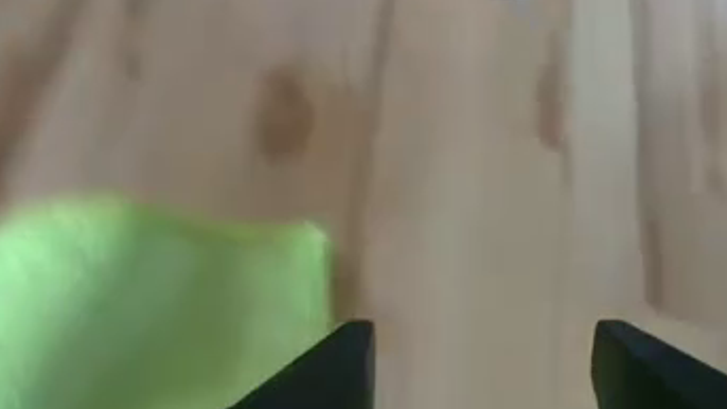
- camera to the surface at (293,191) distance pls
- 215 millimeters.
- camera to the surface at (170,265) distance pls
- 190 millimeters.
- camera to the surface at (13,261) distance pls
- 174 millimeters.
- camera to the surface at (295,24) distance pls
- 242 millimeters.
